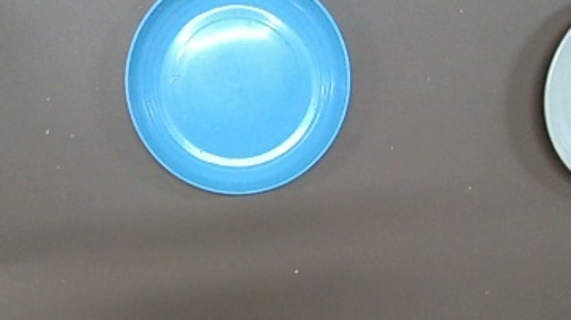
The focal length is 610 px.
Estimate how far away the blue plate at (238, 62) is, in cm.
54.2
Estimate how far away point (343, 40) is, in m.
0.56
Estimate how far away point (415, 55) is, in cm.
56.3
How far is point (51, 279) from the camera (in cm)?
59.2
